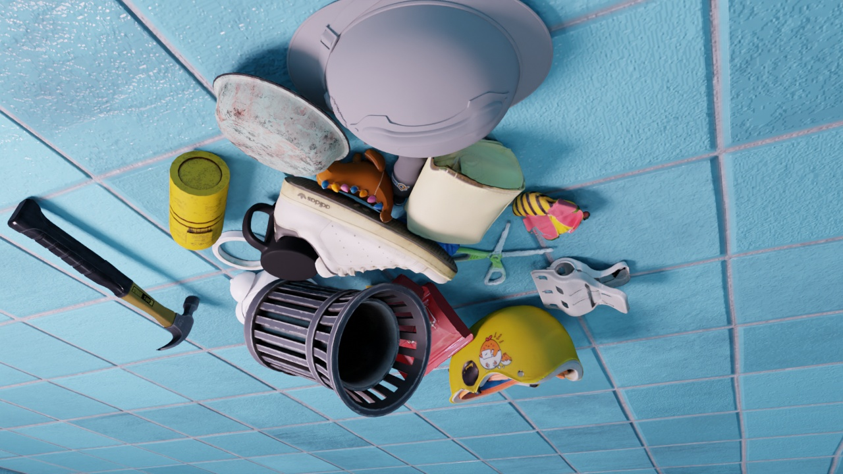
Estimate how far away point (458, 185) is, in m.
0.68
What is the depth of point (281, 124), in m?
0.63
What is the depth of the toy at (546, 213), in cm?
79.8
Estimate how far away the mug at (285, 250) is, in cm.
81.5
